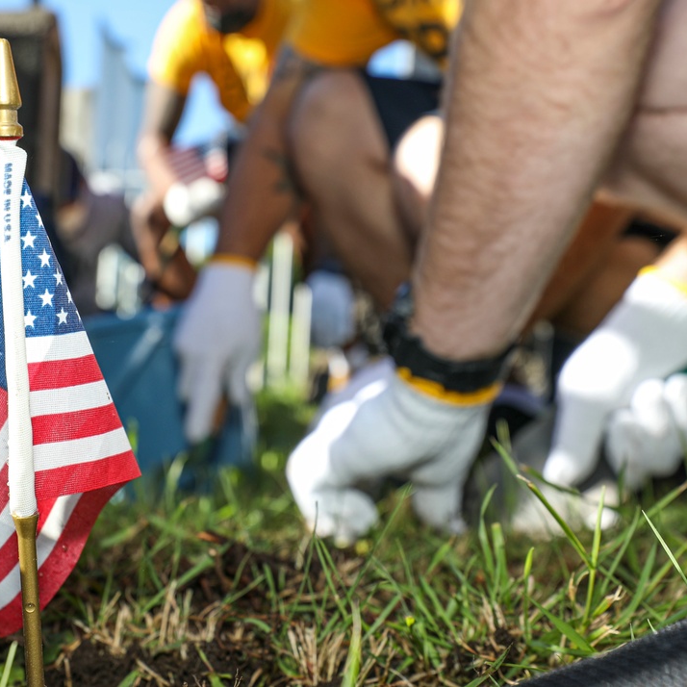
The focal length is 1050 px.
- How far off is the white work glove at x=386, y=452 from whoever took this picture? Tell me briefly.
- Around 0.664 m.
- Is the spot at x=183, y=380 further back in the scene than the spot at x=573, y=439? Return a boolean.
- True
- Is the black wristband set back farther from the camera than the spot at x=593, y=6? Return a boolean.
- True
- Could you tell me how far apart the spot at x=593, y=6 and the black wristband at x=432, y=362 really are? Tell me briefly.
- 0.219 m or so.
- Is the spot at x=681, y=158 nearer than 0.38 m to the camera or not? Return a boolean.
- False
